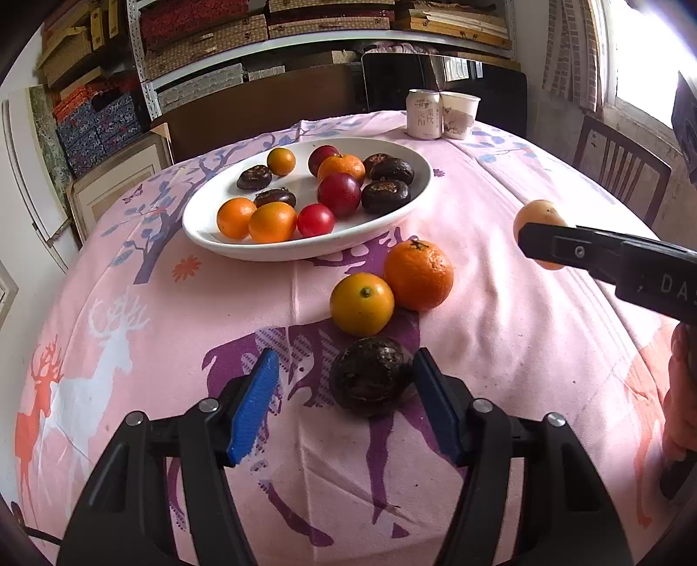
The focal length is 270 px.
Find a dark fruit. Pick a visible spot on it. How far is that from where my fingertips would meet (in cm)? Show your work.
Where the fingertips would meet: pixel (344, 356), depth: about 13.1 cm
Dark fruit: pixel (370, 376), depth: about 11.6 cm
Forward = object depth - fingertip depth = 11.6 - 13.1 = -1.5 cm
Right of the fingertips: about 1.2 cm
Down from the fingertips: about 0.6 cm
Distance = sqrt(forward^2 + right^2 + down^2) = sqrt((-1.5)^2 + 1.2^2 + 0.6^2) = 2.0 cm
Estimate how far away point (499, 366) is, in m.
0.13
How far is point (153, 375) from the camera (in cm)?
14.6
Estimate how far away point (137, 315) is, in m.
0.18
